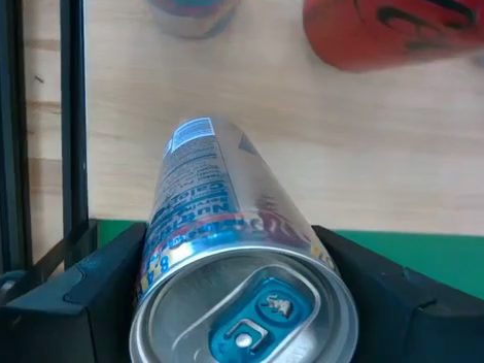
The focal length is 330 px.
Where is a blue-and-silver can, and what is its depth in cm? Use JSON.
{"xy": [192, 13], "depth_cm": 18.8}
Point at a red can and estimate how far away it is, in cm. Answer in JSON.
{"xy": [373, 29], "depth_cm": 12.4}
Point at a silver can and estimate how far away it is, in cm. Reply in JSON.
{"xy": [247, 301], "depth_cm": 7.3}
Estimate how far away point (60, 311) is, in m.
0.054
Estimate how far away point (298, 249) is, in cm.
7.1
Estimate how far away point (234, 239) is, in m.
0.070
